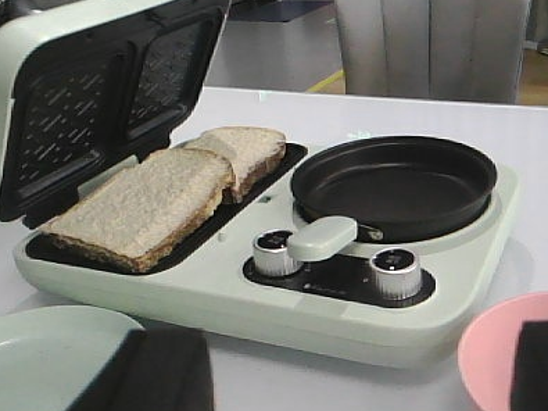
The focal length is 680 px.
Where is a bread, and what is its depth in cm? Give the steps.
Position in the image: (129, 225)
Endpoints: (85, 254), (224, 158)
Size in pixels = sqrt((224 - 85)^2 + (254 - 158)^2) = 169 px
True size ≈ 13.3 cm
Depth = focal length * true size / size in pixels = 680 * 13.3 / 169 = 53.5 cm
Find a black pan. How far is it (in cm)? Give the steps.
Position in the image: (409, 188)
Endpoints: (292, 189), (491, 189)
Size in pixels = 491 - 292 = 199 px
True size ≈ 15.5 cm
Depth = focal length * true size / size in pixels = 680 * 15.5 / 199 = 53.0 cm
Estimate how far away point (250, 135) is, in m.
0.66
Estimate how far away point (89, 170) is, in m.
0.57
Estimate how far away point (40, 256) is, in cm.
50.7
